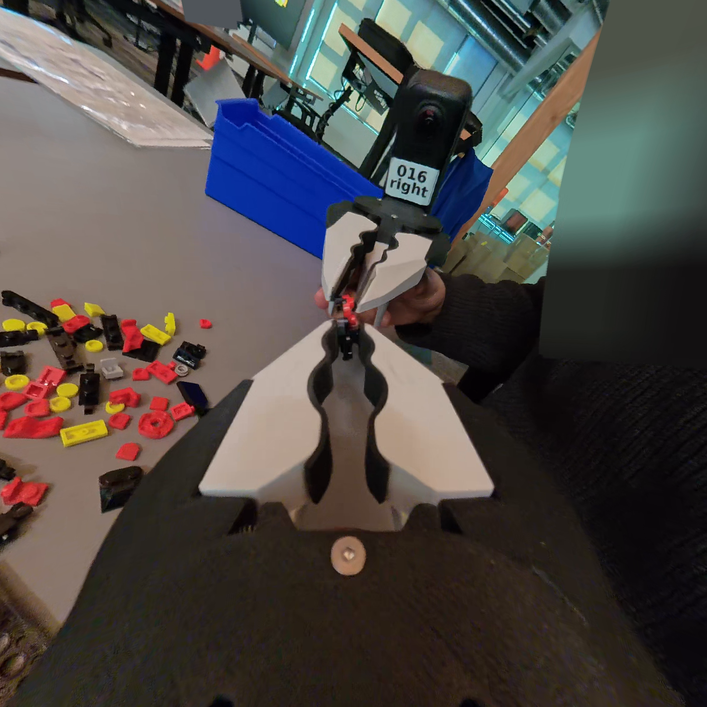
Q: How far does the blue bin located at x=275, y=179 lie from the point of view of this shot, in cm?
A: 37.0 cm.
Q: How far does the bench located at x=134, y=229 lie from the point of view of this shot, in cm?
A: 26.7 cm.
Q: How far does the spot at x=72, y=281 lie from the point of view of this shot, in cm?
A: 19.9 cm.
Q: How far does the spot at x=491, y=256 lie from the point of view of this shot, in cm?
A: 410.7 cm.
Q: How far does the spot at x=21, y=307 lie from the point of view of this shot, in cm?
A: 16.6 cm.
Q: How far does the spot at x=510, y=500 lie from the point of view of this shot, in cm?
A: 6.3 cm.
